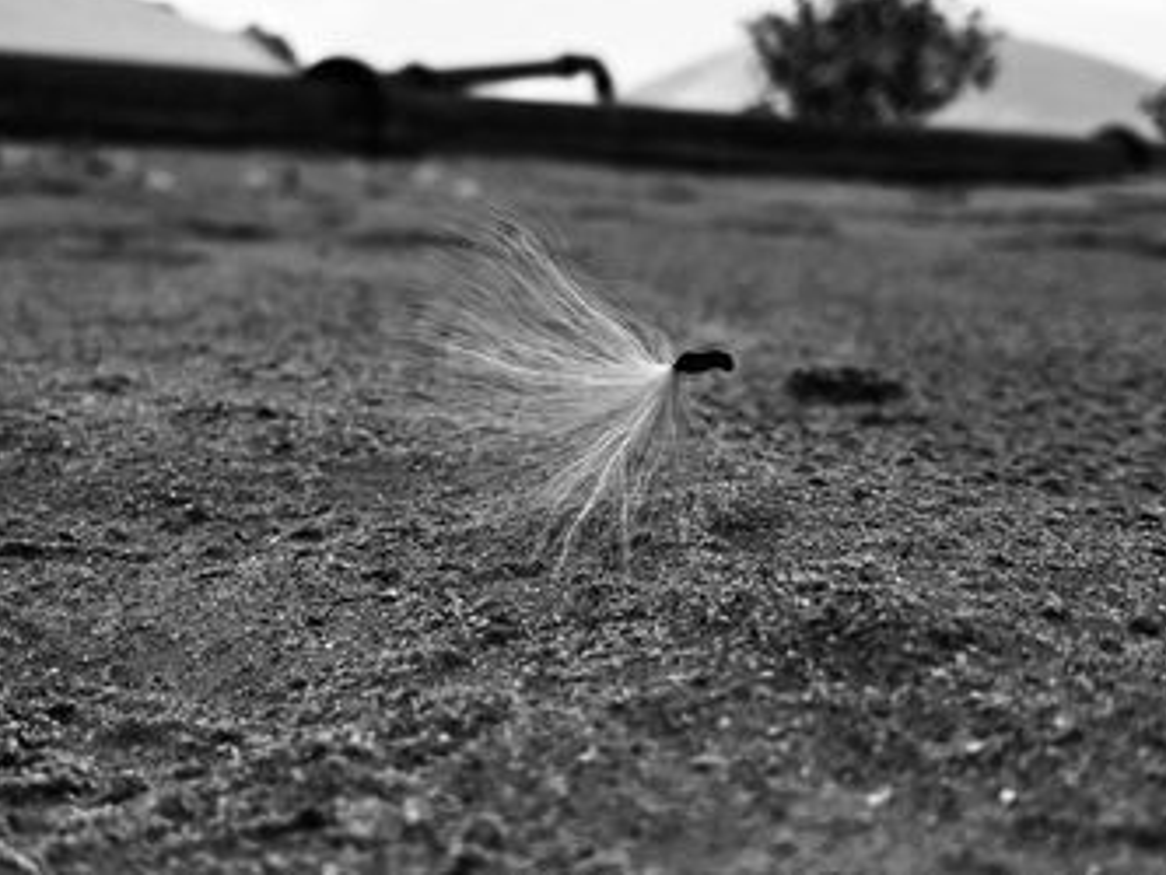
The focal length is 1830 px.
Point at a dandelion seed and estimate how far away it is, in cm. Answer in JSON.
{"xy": [558, 376], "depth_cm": 24.6}
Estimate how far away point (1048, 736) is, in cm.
18.3
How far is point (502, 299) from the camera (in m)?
0.255
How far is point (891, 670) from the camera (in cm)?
19.5
